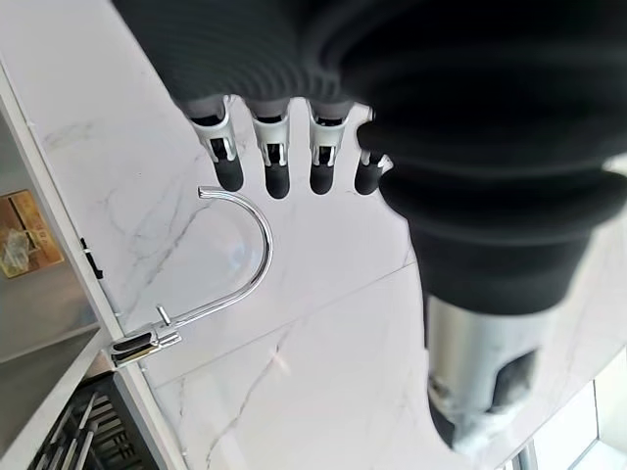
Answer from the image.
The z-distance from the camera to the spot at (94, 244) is 56.7cm.
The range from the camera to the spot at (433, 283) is 6.2cm.
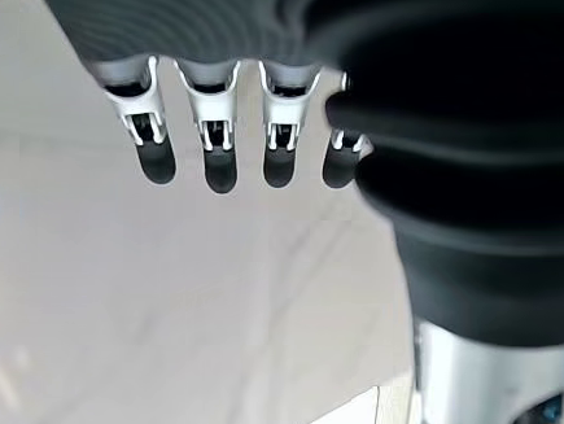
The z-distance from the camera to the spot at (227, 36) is 7.5cm.
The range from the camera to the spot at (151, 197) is 78.2cm.
